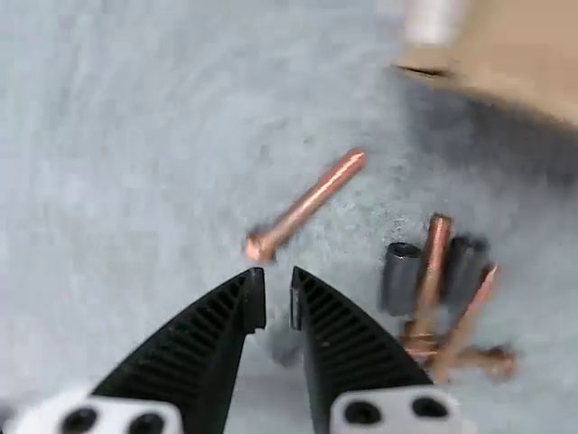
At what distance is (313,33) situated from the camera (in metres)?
0.16

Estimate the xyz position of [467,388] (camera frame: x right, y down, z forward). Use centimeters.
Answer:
(11.7, 11.0, 25.4)

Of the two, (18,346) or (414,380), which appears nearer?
(414,380)

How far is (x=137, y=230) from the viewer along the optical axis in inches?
7.90

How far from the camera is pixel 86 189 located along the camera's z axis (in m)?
0.19

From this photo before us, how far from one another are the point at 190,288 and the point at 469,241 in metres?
0.15

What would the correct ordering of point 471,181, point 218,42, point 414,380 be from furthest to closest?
point 471,181 > point 218,42 > point 414,380

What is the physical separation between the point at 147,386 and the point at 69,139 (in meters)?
0.14

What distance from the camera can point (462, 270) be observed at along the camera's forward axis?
0.653ft

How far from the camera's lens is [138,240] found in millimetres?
203

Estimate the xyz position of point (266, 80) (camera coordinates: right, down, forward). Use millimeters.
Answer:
(-4, -53, 167)

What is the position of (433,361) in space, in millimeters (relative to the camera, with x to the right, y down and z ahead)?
(84, 80, 220)

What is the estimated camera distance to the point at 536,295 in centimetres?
23.2

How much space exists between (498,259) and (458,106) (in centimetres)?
9.0

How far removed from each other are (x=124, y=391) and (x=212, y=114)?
12.1 cm

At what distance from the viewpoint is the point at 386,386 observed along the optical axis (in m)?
0.08

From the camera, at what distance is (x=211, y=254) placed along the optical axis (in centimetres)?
20.7

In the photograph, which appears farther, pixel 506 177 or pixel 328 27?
pixel 506 177

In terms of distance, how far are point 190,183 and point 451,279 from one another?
135 millimetres

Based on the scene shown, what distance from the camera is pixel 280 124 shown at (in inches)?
6.96

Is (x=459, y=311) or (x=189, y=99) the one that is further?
(x=459, y=311)

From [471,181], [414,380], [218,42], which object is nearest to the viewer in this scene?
[414,380]

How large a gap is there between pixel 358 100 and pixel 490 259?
11.6 cm
